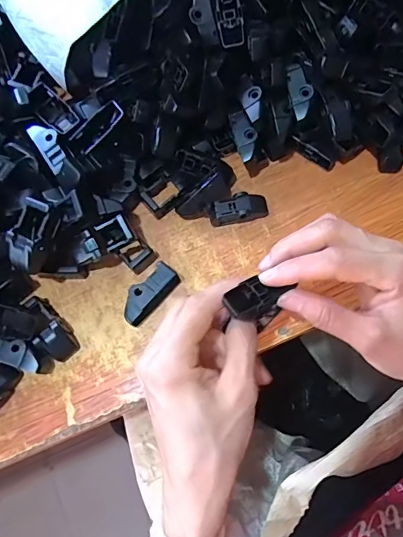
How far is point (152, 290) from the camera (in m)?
0.315
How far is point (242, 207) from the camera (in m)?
0.337
